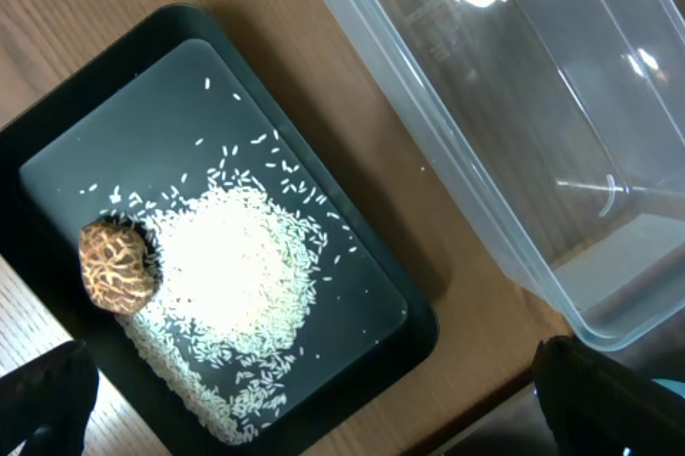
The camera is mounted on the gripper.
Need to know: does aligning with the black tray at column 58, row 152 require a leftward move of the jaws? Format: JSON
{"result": true}

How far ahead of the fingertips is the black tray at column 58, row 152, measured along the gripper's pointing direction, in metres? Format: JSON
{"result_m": 0.223}

